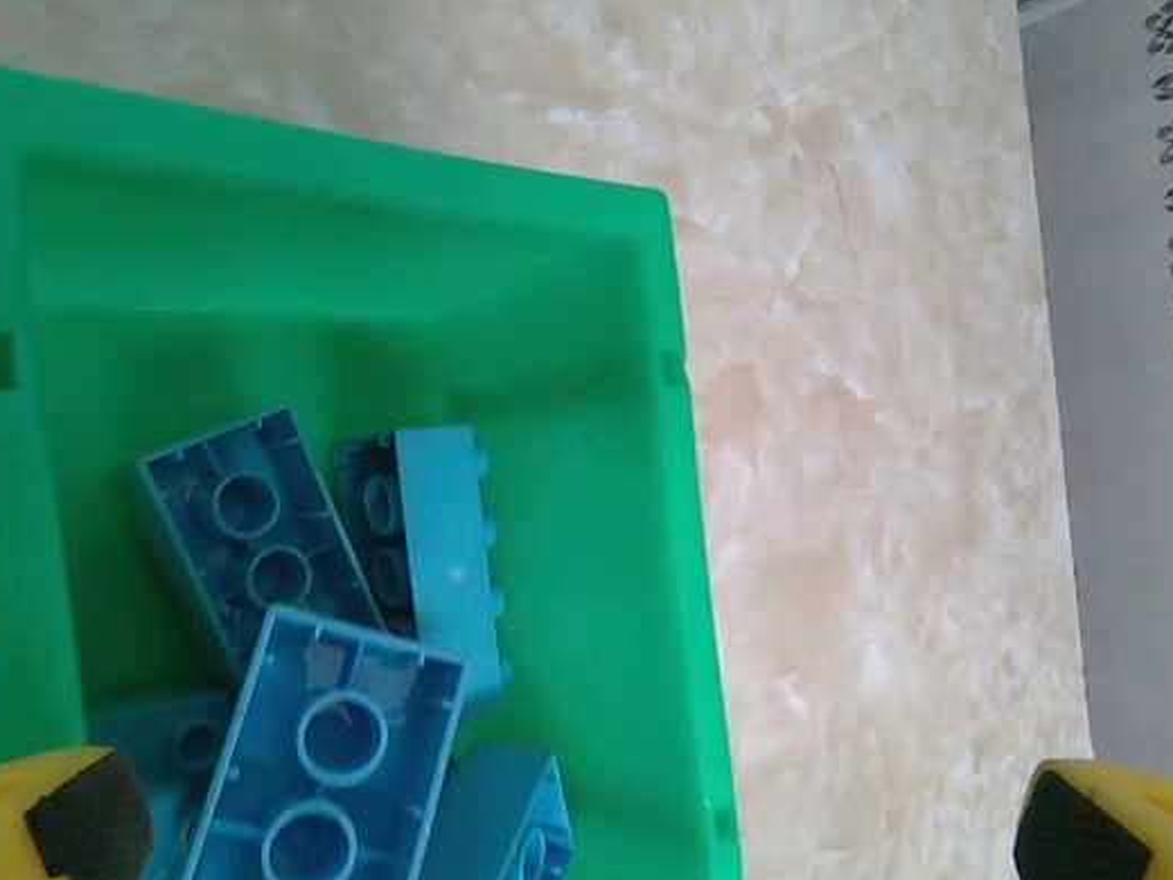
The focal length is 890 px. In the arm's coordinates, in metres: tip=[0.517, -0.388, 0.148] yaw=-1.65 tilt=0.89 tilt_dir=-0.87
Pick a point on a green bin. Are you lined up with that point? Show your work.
Green bin: pixel (671, 490)
Where the gripper would land, going straight down: (356, 737)
Gap right in the image ≈ 0.061 m
Gap up in the image ≈ 0.041 m
Image right, in the arm's axes = (cos(yaw), sin(yaw)) = (cos(-1.65), sin(-1.65)) = (-0.079, -0.997)
Image up, in the arm's axes = (-sin(yaw), cos(yaw)) = (0.997, -0.079)
Move = gap right × image right + gap up × image up = 0.061 × (-0.079, -0.997) + 0.041 × (0.997, -0.079) = (0.036, -0.064) m
Goal = tip + move = (0.517, -0.388) + (0.036, -0.064) = (0.553, -0.452) m
Length of the move = √(0.036² + (-0.064)²) = 0.073 m
Lined up (within 0.02 m)? 0.073 ≥ 0.02, so no
